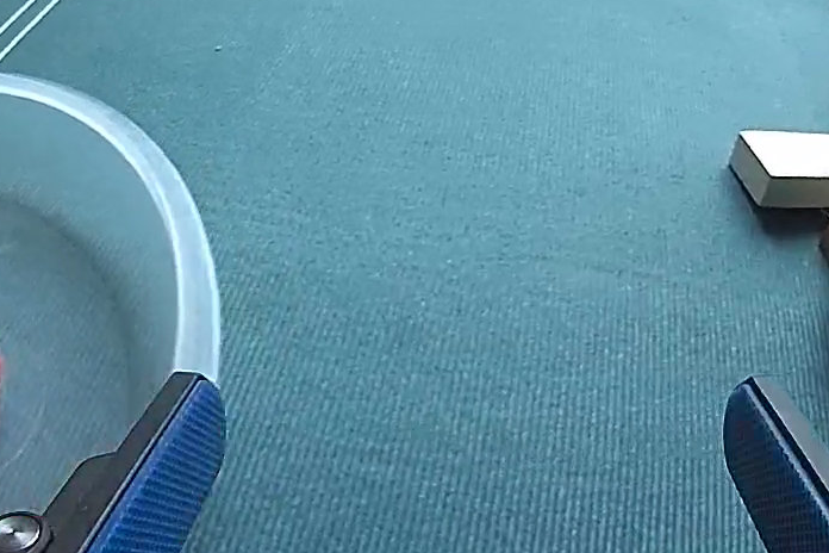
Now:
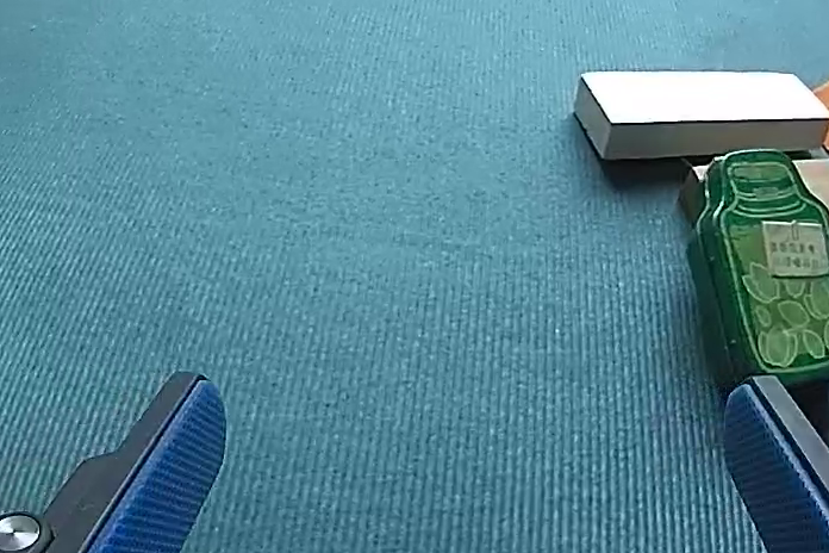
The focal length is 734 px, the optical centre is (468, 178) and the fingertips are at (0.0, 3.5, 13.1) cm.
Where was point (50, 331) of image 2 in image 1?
[280, 333]
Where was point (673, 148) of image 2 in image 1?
[816, 200]
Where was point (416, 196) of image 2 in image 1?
[608, 229]
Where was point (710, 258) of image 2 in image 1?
out of view
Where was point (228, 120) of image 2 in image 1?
[430, 152]
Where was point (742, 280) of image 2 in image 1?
out of view
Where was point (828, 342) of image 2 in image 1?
out of view
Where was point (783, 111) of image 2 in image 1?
out of view
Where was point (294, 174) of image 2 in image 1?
[500, 204]
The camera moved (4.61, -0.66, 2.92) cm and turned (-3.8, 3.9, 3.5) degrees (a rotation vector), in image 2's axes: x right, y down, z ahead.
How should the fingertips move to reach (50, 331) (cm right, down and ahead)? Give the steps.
Same point in image 1: (280, 333)
Lens distortion: too large to triangulate
Depth ≈ 16.7 cm
Right of the camera ≈ -11.0 cm
Down from the camera ≈ 4.0 cm
Offset = (right, down, depth) - fingertips = (-11.0, 4.0, 16.7) - (0.0, 3.5, 13.1) = (-11.0, 0.5, 3.6) cm
Between the fingers? no
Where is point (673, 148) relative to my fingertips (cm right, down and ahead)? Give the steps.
Same point in image 1: (816, 200)
Lens distortion: too large to triangulate
Depth ≈ 23.5 cm
Right of the camera ≈ 6.8 cm
Down from the camera ≈ -1.0 cm
Offset = (right, down, depth) - fingertips = (6.8, -1.0, 23.5) - (0.0, 3.5, 13.1) = (6.8, -4.5, 10.4) cm
Between the fingers? no
